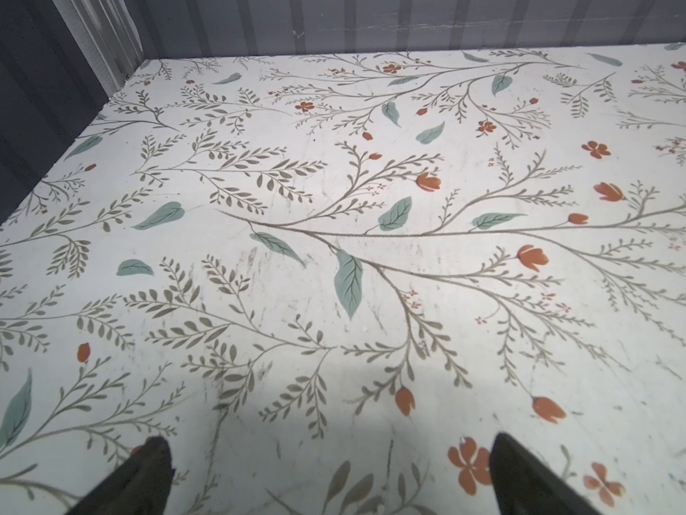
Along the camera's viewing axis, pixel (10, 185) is 25.4 cm out.
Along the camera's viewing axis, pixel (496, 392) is 13.9 cm out.
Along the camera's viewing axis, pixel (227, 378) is 14.4 cm out.
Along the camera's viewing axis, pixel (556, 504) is 6.9 cm out.
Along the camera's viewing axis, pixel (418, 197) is 20.8 cm out.
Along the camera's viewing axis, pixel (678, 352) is 14.8 cm out.
